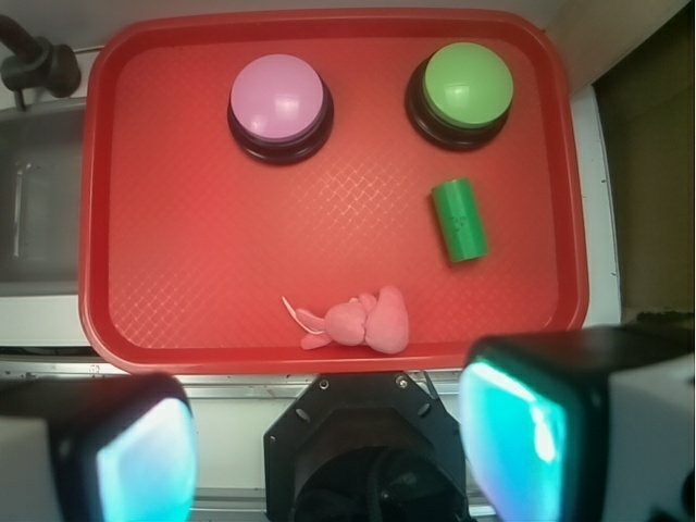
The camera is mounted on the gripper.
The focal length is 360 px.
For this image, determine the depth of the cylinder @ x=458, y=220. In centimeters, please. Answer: 27.9 centimeters.
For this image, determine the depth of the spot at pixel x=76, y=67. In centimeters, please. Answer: 30.8 centimeters.
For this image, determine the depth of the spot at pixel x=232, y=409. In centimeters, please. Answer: 29.3 centimeters.
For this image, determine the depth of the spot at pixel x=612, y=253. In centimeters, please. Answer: 30.4 centimeters.
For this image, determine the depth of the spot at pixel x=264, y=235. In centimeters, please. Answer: 30.0 centimeters.
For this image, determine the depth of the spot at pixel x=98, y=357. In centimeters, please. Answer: 29.7 centimeters.
